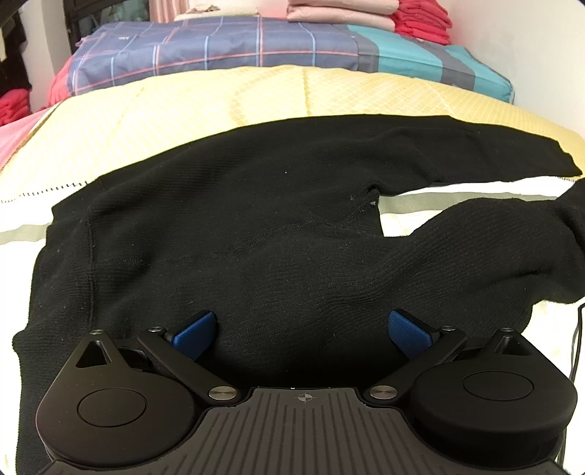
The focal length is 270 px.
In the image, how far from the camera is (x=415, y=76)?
74.4 cm

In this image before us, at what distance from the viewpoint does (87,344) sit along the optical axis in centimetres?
7.2

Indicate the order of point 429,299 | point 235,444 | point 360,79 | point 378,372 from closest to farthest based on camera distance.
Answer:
point 235,444 < point 378,372 < point 429,299 < point 360,79

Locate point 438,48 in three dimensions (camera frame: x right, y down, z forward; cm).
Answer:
(58.1, -86.0, 83.9)

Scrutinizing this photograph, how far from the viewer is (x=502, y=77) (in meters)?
0.770

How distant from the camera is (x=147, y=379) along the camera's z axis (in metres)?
0.061

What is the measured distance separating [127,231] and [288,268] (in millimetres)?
125

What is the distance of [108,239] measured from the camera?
0.540 ft

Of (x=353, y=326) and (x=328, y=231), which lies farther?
(x=328, y=231)

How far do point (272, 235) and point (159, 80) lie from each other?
0.360 metres

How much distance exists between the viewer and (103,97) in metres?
0.305

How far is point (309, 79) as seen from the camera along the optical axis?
13.62 inches

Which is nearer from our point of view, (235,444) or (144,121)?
(235,444)

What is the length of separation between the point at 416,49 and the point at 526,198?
868 millimetres

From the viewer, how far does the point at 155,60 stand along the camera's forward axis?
0.610 meters

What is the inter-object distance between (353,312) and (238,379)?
70mm

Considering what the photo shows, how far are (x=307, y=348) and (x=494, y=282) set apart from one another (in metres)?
0.131

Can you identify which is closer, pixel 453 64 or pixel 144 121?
pixel 144 121

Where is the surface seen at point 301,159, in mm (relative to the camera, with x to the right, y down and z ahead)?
(-2, -78, 233)

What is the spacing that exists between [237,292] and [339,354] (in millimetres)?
65

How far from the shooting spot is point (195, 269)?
0.159m

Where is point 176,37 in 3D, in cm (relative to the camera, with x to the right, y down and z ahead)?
(-43.9, -72.8, 65.6)

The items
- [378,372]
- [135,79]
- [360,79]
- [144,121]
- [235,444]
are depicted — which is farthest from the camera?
[135,79]
